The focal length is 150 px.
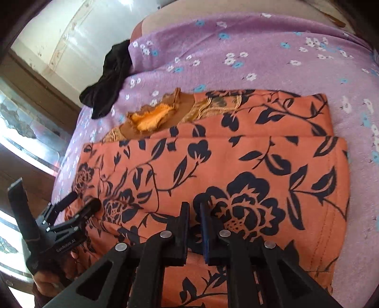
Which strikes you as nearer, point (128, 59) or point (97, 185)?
point (97, 185)

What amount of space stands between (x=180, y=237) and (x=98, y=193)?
0.190 metres

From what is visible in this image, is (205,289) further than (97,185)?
No

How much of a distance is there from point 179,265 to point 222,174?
0.083 metres

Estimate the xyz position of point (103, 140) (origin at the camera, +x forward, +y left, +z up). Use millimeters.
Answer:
(275, 195, 57)

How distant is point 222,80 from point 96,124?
0.429 metres

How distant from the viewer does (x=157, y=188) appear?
0.498ft

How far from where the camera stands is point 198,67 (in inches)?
10.15

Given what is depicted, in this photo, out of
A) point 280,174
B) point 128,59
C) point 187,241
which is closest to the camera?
point 187,241

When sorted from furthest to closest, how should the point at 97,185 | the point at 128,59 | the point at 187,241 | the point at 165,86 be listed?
the point at 128,59 → the point at 165,86 → the point at 97,185 → the point at 187,241

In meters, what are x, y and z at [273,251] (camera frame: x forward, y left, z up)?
(0.059, -0.043, -0.045)

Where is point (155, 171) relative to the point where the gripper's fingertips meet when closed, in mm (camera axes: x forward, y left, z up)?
(33, 44, 31)

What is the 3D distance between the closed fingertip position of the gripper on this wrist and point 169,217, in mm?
25

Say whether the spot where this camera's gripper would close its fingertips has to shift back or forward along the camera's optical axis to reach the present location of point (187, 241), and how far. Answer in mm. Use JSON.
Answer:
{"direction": "back", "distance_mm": 51}

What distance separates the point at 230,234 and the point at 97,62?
1.081 meters

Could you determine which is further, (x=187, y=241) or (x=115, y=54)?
(x=115, y=54)

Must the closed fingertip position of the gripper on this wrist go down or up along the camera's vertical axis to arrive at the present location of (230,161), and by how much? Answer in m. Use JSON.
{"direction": "up", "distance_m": 0.041}

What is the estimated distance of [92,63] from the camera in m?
0.596

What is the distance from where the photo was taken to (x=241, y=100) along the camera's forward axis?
0.166 meters

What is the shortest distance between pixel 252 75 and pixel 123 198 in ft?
0.869

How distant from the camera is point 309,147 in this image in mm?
89

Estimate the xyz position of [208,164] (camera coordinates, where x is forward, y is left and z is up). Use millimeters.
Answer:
(135, -15, 2)

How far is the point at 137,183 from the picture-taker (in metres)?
0.166

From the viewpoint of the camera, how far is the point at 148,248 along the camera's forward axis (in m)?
0.065

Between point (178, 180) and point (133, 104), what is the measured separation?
280 millimetres

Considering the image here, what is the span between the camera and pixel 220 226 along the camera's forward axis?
0.289 feet

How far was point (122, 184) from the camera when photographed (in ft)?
0.591
